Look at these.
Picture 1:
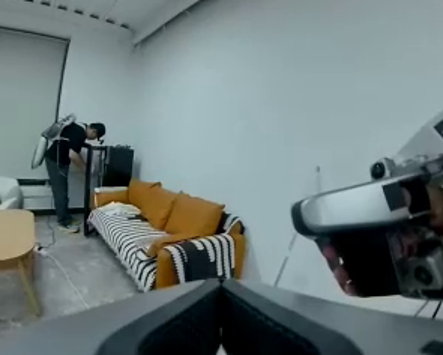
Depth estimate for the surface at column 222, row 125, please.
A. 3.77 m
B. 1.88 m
B. 1.88 m

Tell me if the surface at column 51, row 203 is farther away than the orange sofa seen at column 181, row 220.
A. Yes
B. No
A. Yes

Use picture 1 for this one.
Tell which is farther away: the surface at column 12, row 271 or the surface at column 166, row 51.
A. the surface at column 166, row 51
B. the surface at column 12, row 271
A. the surface at column 166, row 51

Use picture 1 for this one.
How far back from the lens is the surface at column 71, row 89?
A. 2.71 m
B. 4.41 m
A. 2.71 m

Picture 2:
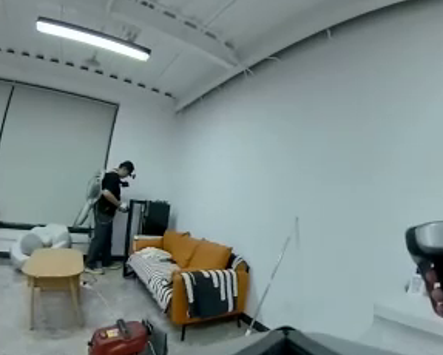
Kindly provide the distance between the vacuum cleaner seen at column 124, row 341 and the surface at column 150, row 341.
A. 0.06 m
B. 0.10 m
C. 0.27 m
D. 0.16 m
D. 0.16 m

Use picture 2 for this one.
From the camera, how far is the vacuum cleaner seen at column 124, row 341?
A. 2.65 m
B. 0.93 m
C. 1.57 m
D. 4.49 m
B. 0.93 m

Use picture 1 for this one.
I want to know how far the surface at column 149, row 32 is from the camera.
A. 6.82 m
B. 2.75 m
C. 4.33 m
B. 2.75 m

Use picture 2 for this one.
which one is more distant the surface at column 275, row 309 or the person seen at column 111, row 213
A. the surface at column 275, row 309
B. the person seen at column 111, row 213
B. the person seen at column 111, row 213

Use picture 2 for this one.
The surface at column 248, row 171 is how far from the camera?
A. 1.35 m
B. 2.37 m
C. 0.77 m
B. 2.37 m

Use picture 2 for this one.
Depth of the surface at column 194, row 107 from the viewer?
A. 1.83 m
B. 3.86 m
B. 3.86 m

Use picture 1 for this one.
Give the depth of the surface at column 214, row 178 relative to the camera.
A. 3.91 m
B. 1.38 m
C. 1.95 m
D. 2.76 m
C. 1.95 m

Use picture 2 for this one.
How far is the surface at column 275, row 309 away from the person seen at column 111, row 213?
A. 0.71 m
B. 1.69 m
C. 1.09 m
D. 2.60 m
D. 2.60 m

